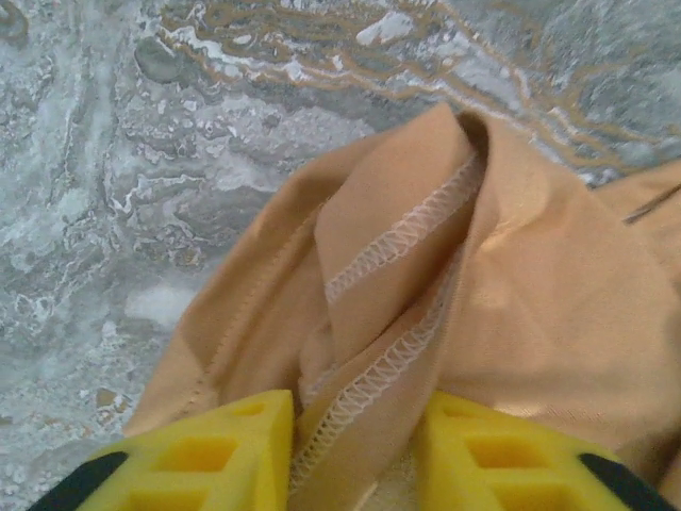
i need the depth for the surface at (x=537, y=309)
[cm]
9.3 cm
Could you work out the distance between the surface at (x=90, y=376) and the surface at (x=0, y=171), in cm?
6.4 cm
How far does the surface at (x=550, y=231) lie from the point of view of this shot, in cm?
9.9 cm
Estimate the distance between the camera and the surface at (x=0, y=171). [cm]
11.8 cm
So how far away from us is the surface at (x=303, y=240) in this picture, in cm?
10.3 cm
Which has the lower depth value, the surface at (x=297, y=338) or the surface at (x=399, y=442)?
The surface at (x=399, y=442)
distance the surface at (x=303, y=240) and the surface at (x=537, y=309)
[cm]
5.7 cm
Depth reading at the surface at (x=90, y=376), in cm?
11.5 cm
